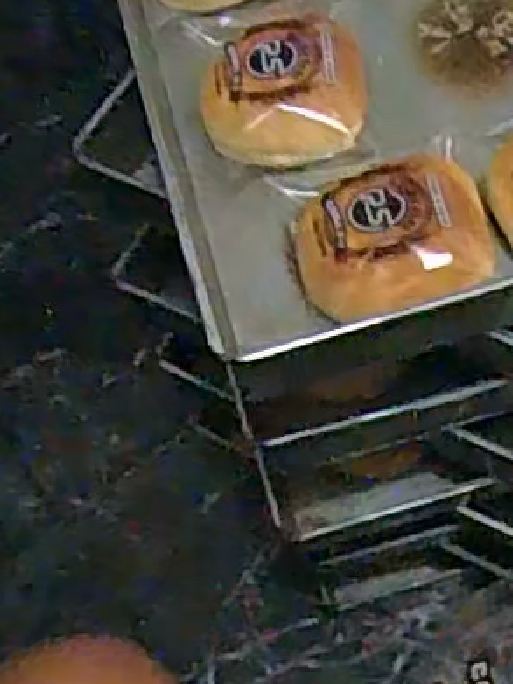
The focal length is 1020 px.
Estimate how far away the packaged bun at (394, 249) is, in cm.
53.3
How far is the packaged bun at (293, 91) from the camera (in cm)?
58.1
